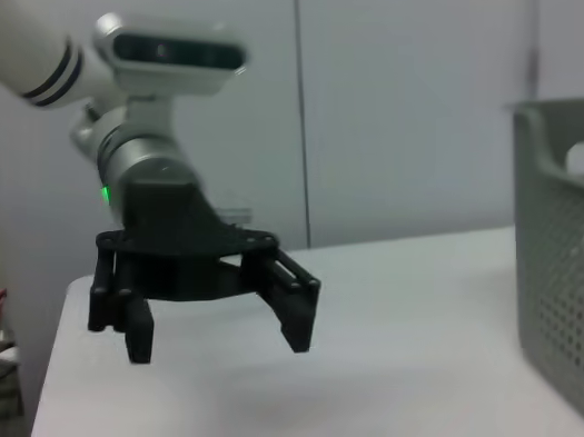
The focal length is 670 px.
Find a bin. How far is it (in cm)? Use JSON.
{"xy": [567, 271], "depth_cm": 44.1}
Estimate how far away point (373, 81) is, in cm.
86.5
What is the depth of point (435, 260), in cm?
77.9
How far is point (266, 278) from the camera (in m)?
0.417
